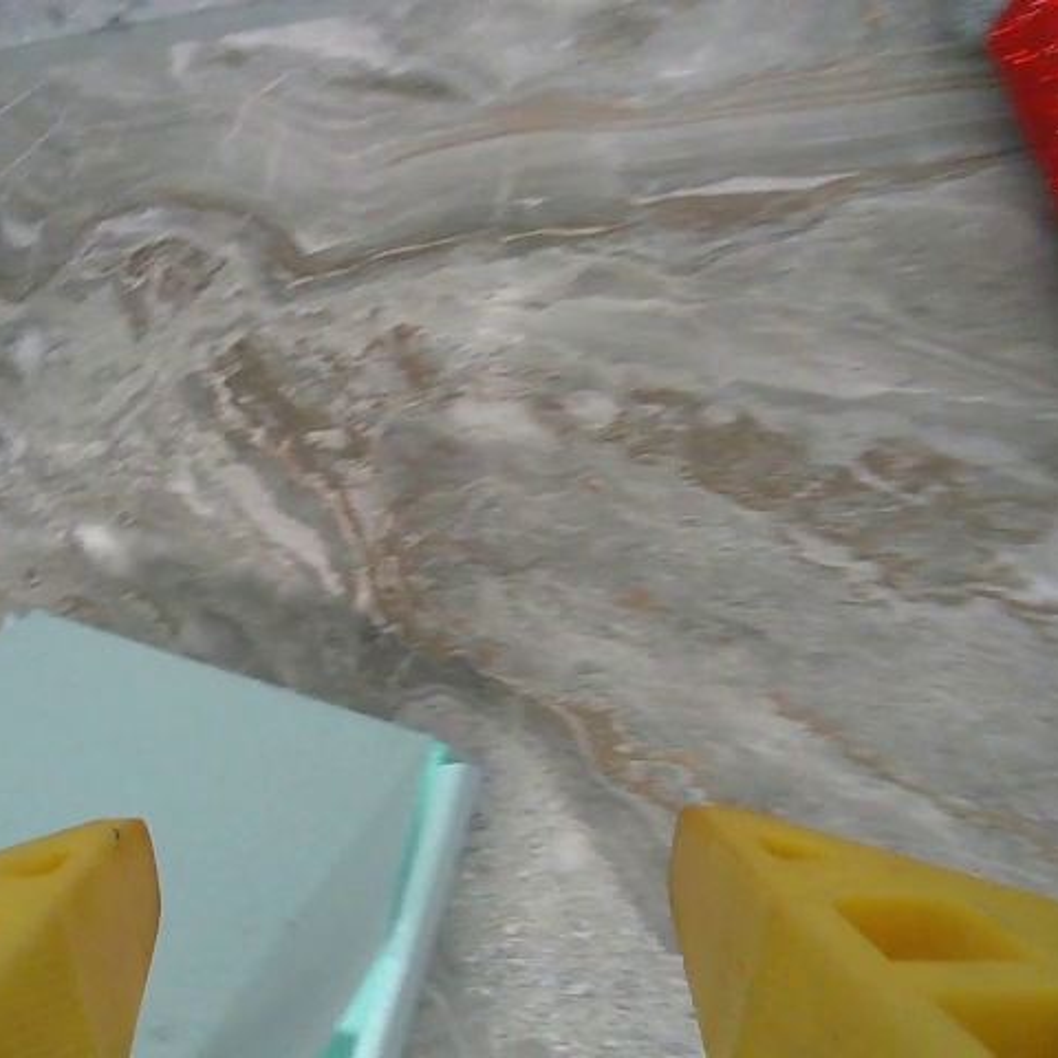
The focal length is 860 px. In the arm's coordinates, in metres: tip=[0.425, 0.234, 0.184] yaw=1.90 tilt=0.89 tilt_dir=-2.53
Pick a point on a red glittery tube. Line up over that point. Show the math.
Red glittery tube: at (1045, 42)
Where the gripper would land: (607, 877)
Gap right in the image ≈ 0.146 m
Gap up in the image ≈ 0.207 m
Image right, in the arm's axes = (cos(yaw), sin(yaw)) = (cos(1.90), sin(1.90)) = (-0.323, 0.946)
Image up, in the arm's axes = (-sin(yaw), cos(yaw)) = (-0.946, -0.323)
Move = gap right × image right + gap up × image up = 0.146 × (-0.323, 0.946) + 0.207 × (-0.946, -0.323) = (-0.243, 0.071) m
Goal = tip + move = (0.425, 0.234) + (-0.243, 0.071) = (0.182, 0.305) m
Distance to move = √((-0.243)² + 0.071²) = 0.253 m
Already lined up (within 0.02 m)? 0.253 ≥ 0.02, so no
